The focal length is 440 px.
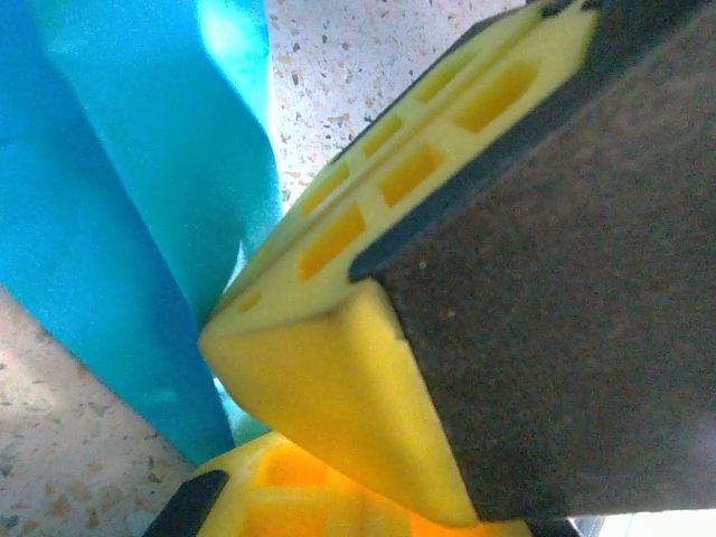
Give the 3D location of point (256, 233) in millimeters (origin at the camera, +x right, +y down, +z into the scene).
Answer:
(-20, -7, 87)

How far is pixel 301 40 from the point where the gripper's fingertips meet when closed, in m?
0.092

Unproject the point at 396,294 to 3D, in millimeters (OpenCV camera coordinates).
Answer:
(3, 2, 35)

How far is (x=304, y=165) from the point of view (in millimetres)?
101

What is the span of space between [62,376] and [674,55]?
84 millimetres

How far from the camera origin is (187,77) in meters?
0.080

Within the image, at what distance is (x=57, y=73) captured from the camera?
7.0 cm

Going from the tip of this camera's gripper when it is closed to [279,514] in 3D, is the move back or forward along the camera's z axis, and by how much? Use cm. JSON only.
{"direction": "back", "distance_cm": 3.4}

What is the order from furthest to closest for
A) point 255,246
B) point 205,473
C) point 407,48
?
point 407,48 > point 255,246 > point 205,473

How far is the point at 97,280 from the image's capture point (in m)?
0.072

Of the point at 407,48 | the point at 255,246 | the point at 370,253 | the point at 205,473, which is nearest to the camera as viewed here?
the point at 370,253

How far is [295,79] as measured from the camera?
0.103 m

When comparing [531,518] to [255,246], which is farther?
[255,246]

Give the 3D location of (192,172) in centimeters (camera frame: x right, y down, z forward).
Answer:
(-3.1, -1.8, 8.2)

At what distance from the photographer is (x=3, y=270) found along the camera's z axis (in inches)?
2.54

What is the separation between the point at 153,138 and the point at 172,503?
2.38 inches

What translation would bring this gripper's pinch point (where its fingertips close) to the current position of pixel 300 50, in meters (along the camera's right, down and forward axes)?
(-0.015, -0.087, 0.012)

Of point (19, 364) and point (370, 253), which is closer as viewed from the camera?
point (370, 253)

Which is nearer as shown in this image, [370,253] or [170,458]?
[370,253]

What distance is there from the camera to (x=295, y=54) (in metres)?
0.104

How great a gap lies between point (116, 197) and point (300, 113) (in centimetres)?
4.7

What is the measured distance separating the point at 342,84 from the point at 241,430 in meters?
0.086

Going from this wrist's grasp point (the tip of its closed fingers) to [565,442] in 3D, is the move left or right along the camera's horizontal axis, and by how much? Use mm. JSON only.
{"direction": "right", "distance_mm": 20}

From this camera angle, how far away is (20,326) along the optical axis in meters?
0.066

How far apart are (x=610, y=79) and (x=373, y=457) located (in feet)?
0.141

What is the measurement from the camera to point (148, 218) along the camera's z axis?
0.077 m

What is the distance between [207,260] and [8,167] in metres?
0.033
